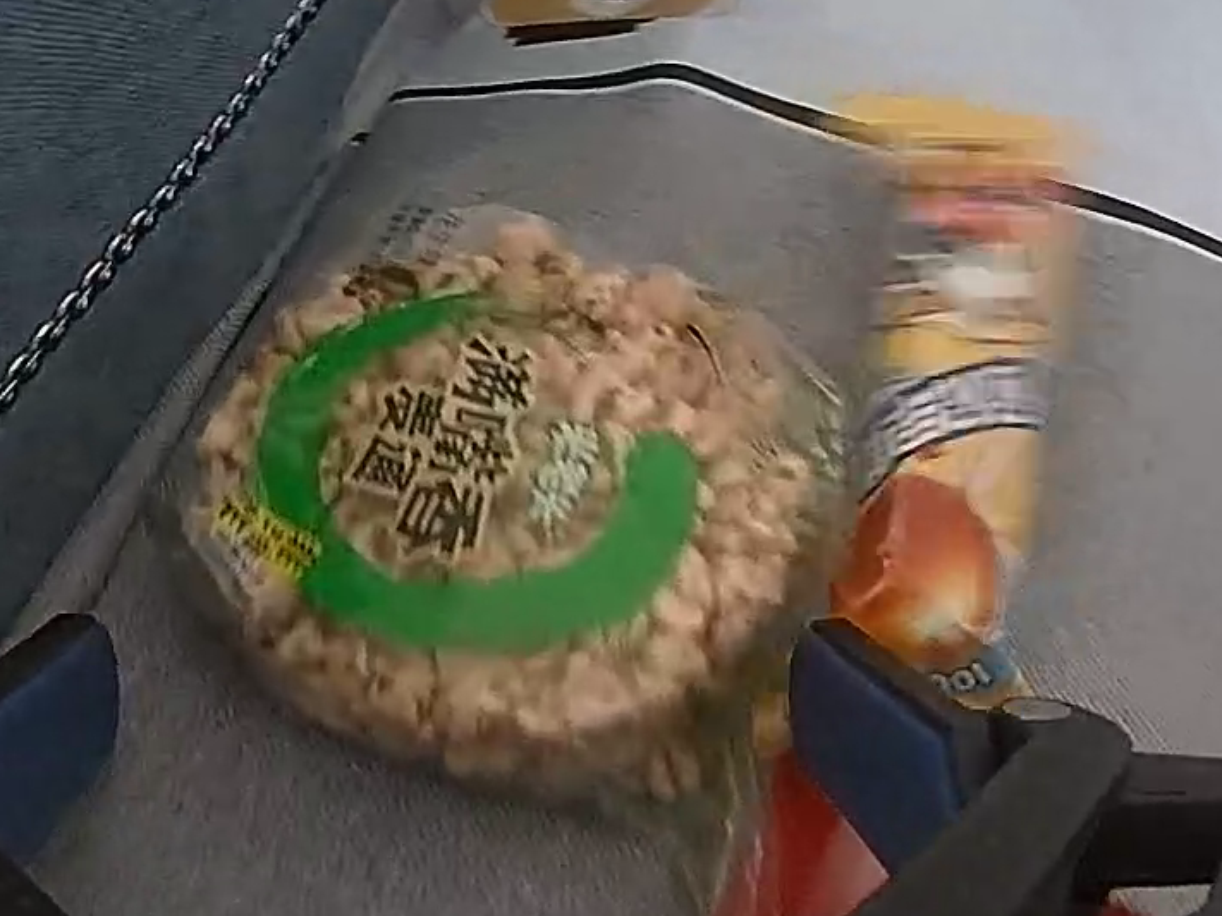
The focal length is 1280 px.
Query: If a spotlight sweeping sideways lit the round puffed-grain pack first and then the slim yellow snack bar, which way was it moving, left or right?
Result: Right.
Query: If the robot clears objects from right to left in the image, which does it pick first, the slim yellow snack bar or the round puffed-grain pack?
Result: The slim yellow snack bar.
